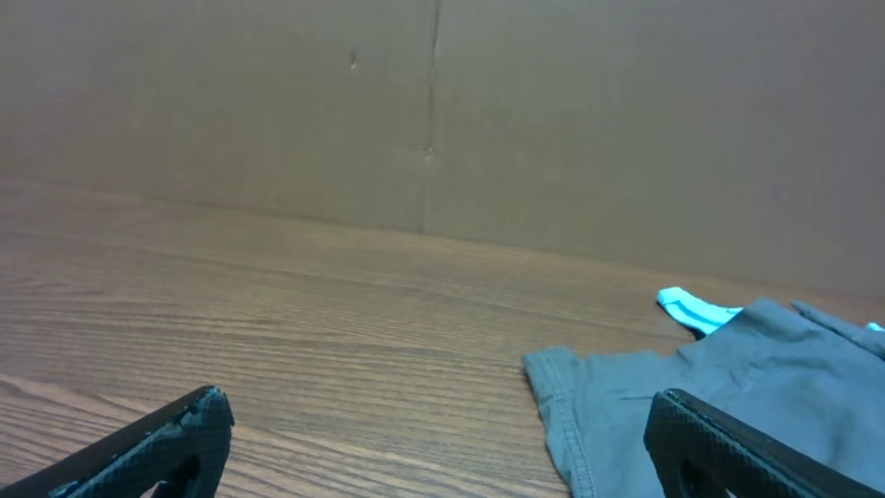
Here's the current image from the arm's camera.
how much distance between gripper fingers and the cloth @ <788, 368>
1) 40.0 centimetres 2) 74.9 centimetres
1
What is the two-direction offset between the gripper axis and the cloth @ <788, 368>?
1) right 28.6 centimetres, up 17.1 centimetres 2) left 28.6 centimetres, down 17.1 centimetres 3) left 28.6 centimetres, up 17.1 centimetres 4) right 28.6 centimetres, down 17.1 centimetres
4
